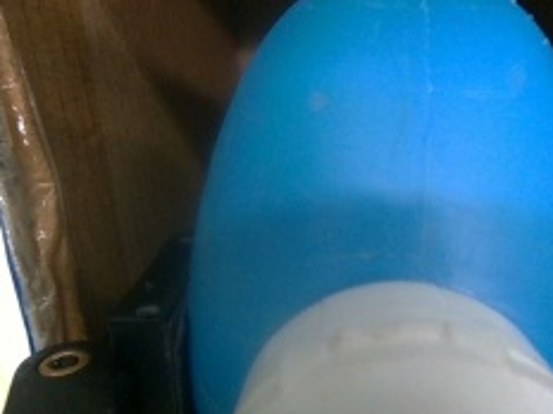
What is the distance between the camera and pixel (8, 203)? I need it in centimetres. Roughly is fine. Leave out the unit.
7
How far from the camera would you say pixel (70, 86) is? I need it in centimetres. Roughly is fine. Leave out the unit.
7
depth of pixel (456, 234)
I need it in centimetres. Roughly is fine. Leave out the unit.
7
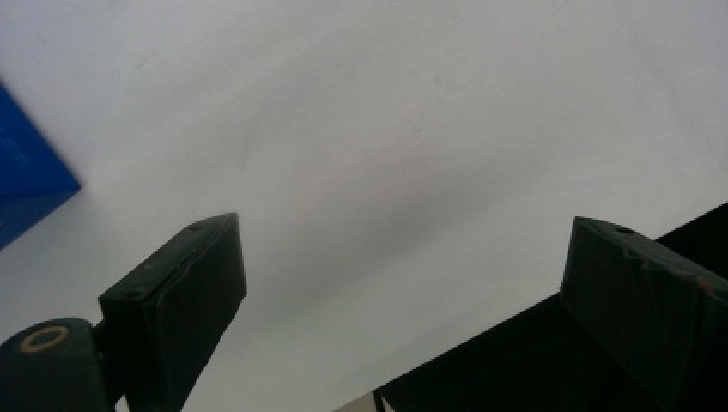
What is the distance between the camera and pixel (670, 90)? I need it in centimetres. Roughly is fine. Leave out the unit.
14
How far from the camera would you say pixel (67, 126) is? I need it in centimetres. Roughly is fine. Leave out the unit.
15
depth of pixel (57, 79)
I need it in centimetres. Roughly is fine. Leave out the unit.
15
